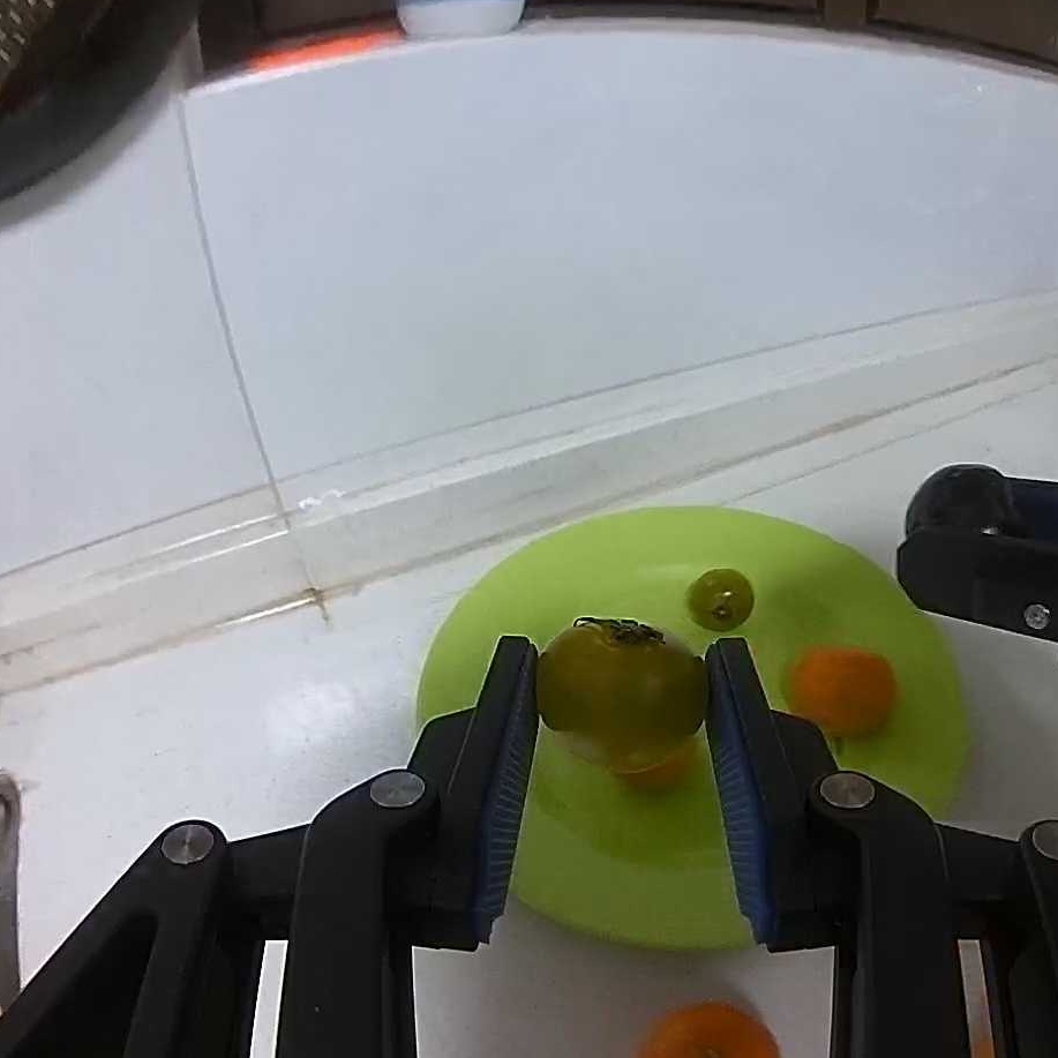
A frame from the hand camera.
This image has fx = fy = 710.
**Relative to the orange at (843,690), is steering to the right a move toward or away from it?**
toward

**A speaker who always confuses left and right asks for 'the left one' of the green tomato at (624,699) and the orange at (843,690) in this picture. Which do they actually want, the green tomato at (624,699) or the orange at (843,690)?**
the orange

